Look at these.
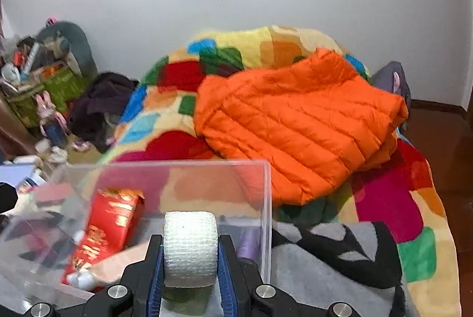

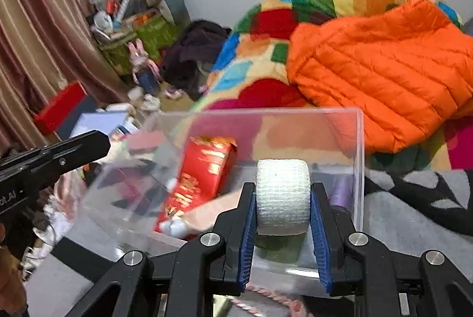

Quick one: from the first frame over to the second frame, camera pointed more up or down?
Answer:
down
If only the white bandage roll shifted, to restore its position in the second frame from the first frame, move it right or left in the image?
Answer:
right
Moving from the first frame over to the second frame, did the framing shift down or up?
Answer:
down
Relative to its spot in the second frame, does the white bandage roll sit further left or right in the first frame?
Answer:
left
